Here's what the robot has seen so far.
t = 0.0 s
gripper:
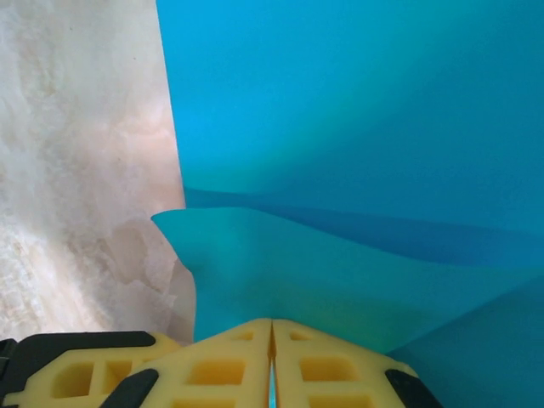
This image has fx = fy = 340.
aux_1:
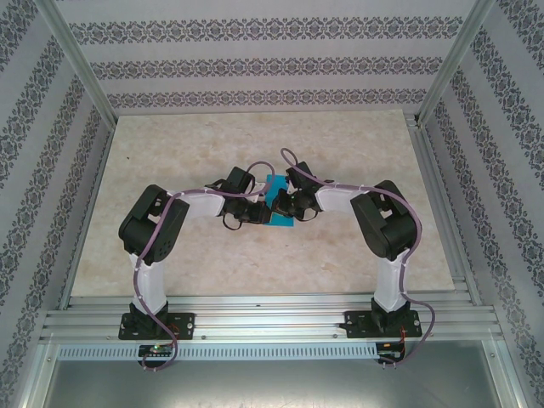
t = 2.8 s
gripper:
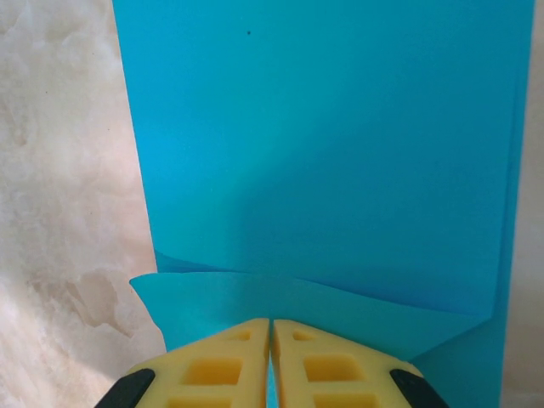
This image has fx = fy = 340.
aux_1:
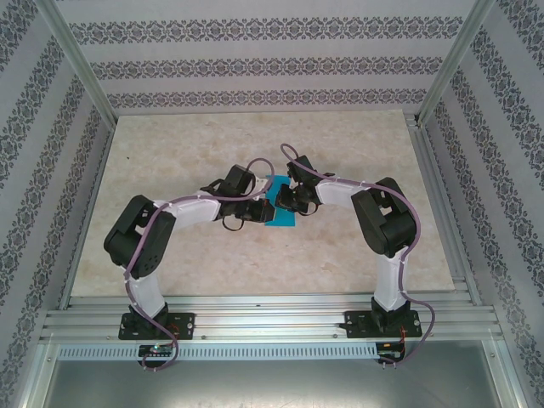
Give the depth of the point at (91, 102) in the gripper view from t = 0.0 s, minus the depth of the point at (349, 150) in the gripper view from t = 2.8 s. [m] 0.051 meters.
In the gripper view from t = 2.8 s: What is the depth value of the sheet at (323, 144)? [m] Roughly 0.073 meters.
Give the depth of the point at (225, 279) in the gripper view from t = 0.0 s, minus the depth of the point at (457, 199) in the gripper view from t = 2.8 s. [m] 0.038 meters.
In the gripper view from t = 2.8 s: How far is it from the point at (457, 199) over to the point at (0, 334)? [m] Roughly 0.276 meters.
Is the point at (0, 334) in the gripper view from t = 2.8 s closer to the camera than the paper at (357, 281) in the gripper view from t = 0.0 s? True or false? False.
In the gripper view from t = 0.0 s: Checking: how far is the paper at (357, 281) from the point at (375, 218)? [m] Roughly 0.015 meters.
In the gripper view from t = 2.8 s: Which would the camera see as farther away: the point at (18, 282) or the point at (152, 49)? The point at (18, 282).
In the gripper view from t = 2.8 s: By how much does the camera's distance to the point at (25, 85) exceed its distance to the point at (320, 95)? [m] Roughly 0.062 meters.
